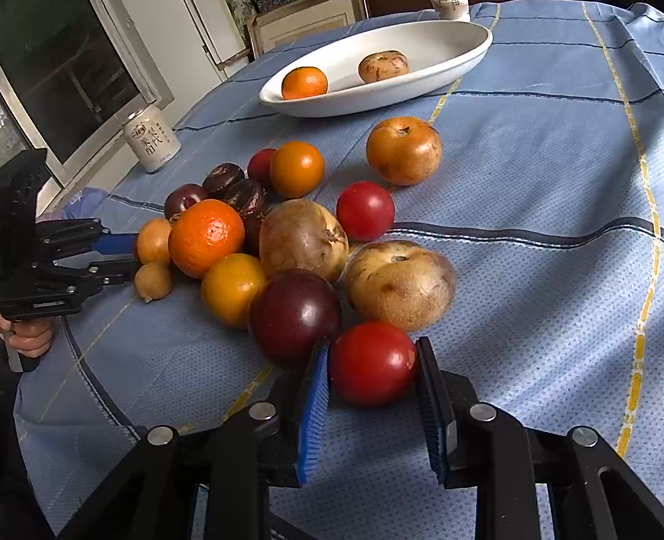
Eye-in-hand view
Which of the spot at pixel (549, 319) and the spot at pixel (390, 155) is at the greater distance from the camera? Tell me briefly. The spot at pixel (390, 155).
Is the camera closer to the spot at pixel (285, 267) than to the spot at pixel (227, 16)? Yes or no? Yes.
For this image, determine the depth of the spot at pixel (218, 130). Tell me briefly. 17.2 inches from the camera.
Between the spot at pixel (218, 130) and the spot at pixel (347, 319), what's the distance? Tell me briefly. About 15.7 inches apart.
